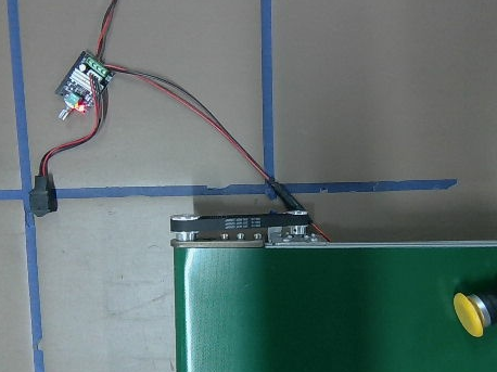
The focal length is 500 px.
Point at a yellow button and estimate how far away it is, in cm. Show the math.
Pixel: (467, 310)
Edge pixels: (459, 293), (477, 336)
Apparent span = √((477 - 459)² + (336 - 293)²) = 47 px
Real span ≈ 4.0 cm
Depth = focal length · real span / apparent span = 500 · 4.0 / 47 = 42.6 cm
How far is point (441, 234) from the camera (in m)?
0.51
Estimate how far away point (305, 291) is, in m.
0.44
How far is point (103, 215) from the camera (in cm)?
50.2
